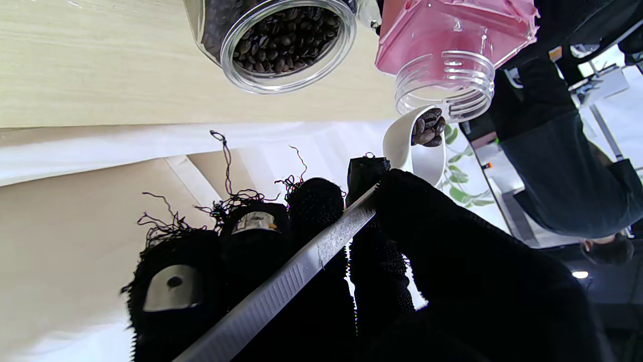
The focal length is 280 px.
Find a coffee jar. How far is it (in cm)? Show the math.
Position in the image: (278, 41)
Edge pixels: (198, 47), (350, 47)
Size in pixels = 350 - 198 = 152 px
Actual size ≈ 10.7 cm
Distance = focal length * actual size / size in pixels = 280 * 10.7 / 152 = 19.7 cm
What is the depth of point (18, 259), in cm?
30.9
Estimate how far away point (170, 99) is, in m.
0.42
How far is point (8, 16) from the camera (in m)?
0.23
